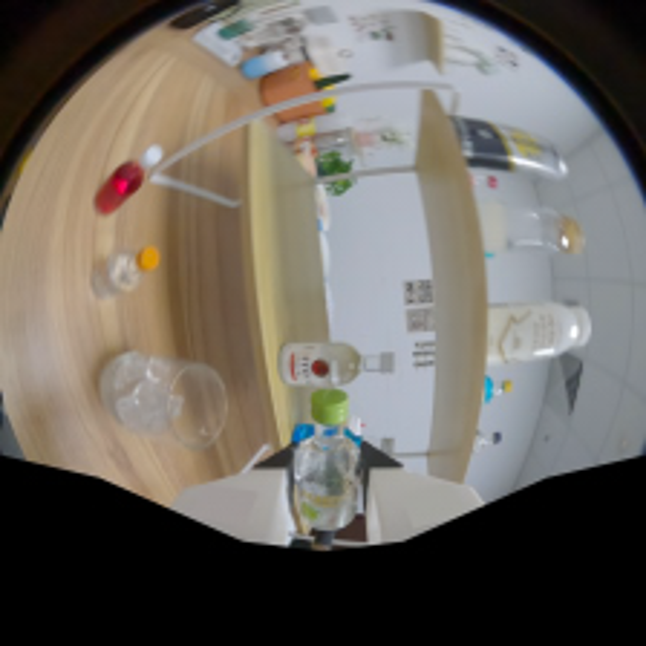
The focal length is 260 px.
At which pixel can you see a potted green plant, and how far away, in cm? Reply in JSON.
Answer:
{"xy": [335, 165], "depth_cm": 118.4}

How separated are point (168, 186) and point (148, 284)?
0.463 feet

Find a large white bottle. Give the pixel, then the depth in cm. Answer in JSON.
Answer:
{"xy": [537, 333], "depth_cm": 14.7}

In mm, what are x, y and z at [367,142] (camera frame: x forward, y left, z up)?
(1121, -249, 1021)

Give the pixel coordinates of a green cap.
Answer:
[330,408]

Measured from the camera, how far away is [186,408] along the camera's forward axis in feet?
0.626

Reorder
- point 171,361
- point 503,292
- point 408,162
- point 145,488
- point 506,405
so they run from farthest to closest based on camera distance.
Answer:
1. point 506,405
2. point 503,292
3. point 408,162
4. point 145,488
5. point 171,361

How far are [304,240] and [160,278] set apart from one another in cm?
18.7

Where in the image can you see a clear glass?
(194,402)

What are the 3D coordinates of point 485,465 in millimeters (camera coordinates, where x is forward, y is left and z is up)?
(1883, -1690, -1466)

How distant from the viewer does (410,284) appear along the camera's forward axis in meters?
1.855

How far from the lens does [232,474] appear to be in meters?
0.352

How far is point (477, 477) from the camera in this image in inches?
75.62

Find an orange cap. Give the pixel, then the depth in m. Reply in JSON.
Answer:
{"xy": [148, 258], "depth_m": 0.150}

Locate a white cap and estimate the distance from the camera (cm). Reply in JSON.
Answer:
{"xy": [154, 157], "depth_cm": 13.3}

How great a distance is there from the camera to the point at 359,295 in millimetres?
1976

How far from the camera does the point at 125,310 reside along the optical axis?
0.209m

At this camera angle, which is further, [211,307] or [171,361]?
[211,307]

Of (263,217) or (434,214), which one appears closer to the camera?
(263,217)

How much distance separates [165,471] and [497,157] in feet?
1.596

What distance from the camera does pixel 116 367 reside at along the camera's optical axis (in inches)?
6.00

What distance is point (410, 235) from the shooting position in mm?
1791

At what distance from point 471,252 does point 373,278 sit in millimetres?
1831
